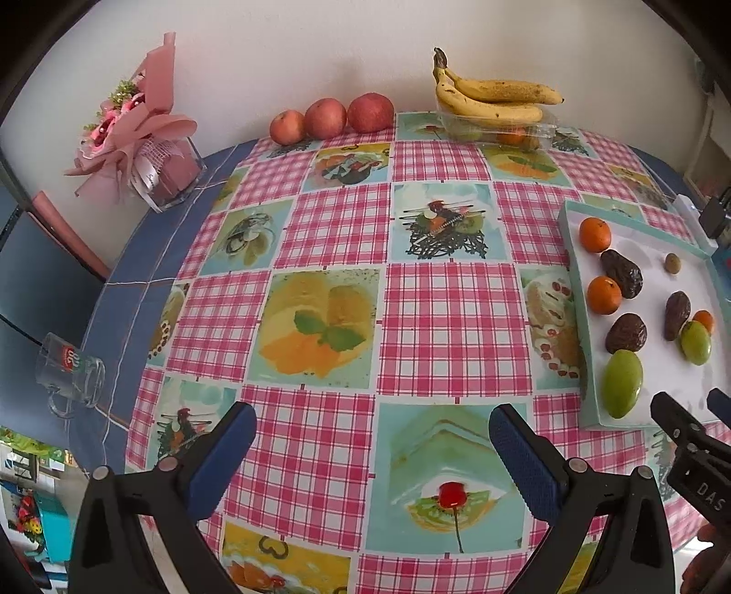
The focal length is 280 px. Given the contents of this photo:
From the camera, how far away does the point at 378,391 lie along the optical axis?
21.2cm

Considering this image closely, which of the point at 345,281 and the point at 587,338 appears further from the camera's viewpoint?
the point at 345,281

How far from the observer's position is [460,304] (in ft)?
0.763

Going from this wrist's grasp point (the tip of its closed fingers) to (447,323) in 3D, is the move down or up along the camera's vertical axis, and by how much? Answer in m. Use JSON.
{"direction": "up", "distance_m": 0.033}

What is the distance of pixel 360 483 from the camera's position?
18.0 centimetres

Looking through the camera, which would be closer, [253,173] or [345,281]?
[345,281]

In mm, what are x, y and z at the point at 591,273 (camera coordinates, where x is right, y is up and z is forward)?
(225, 49, 216)

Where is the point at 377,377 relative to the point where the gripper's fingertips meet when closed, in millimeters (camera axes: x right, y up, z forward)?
(6, -9, 87)

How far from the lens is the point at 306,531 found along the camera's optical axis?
16.5cm

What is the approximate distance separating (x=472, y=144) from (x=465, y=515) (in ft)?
1.484

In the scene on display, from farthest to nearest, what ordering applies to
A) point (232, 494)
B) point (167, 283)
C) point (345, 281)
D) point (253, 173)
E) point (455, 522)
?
point (253, 173), point (167, 283), point (345, 281), point (232, 494), point (455, 522)

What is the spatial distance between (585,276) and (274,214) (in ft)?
1.221

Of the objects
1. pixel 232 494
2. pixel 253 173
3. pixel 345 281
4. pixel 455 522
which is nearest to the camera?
pixel 455 522

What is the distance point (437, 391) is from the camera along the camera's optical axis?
0.204 metres

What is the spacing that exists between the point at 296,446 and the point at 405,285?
0.167 m

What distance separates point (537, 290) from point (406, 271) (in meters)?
0.126

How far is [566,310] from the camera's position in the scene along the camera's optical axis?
0.210 metres

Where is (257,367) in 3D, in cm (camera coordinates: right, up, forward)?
(-10.3, -4.2, 24.1)

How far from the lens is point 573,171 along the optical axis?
0.924ft

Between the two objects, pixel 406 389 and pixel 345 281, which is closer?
pixel 406 389

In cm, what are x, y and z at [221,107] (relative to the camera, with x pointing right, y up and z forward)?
(-32.8, 47.2, 41.7)

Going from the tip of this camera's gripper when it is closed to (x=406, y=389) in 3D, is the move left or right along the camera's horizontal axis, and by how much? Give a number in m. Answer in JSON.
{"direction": "right", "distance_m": 0.028}

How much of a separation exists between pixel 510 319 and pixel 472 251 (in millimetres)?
78

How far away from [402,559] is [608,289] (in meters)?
0.272

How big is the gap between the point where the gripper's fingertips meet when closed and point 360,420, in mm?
84

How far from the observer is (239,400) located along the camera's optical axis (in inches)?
9.01

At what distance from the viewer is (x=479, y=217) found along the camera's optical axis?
0.274 metres
